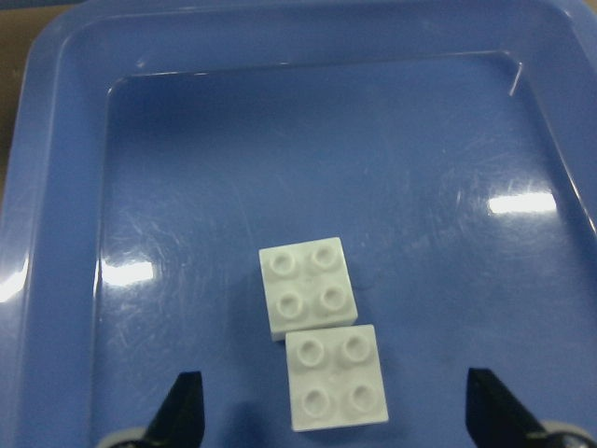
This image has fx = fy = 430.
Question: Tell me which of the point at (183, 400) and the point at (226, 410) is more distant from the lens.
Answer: It's the point at (226, 410).

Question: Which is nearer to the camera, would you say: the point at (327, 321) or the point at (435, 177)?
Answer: The nearer one is the point at (327, 321).

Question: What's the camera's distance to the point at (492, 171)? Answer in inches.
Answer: Close to 8.0 in.

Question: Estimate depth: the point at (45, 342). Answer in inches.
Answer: It's about 5.8 in away.

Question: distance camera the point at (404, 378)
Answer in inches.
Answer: Depth: 6.5 in.

